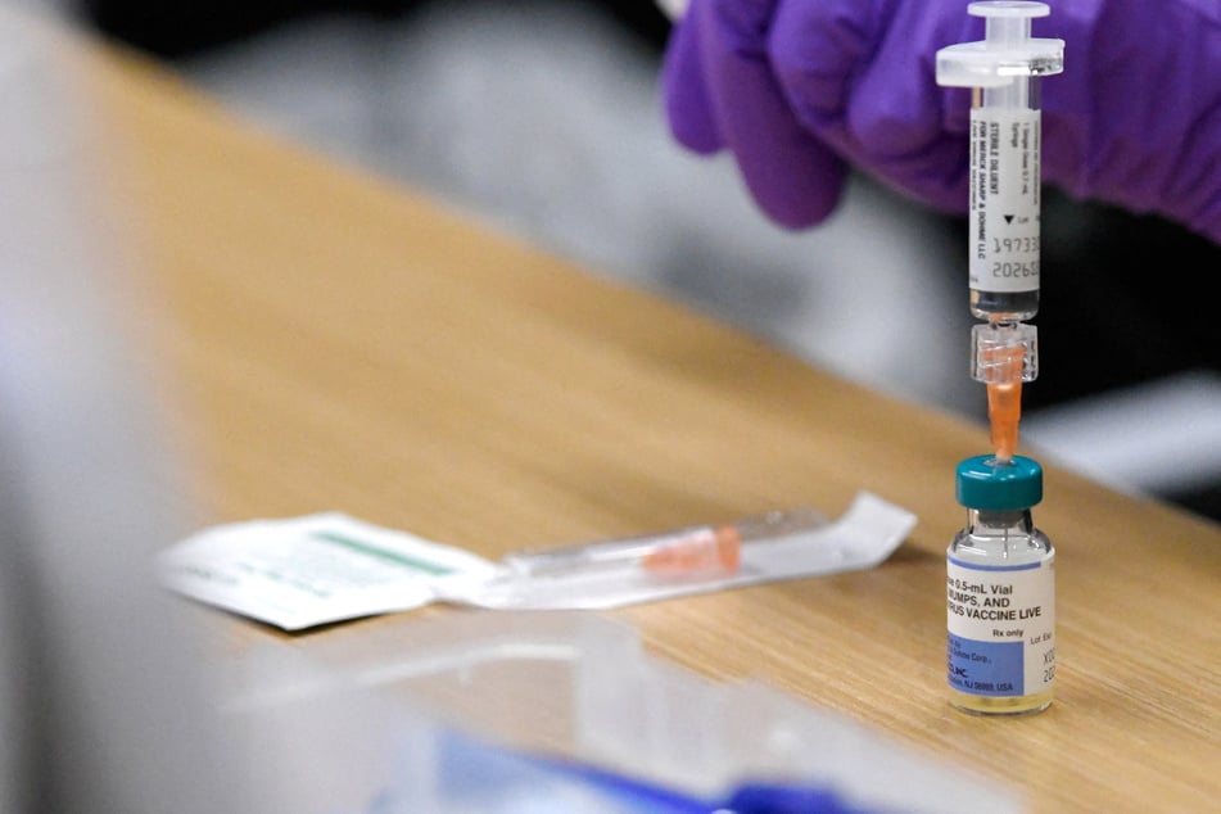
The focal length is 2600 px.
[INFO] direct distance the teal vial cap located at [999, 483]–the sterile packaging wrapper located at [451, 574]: 4.5 inches.
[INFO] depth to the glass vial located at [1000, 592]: 16.1 inches.
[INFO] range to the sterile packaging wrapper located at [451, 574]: 18.8 inches.
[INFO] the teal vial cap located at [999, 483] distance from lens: 16.1 inches.
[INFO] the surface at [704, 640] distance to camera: 17.6 inches.
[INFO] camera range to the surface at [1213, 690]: 16.6 inches.
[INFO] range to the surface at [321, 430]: 22.1 inches.
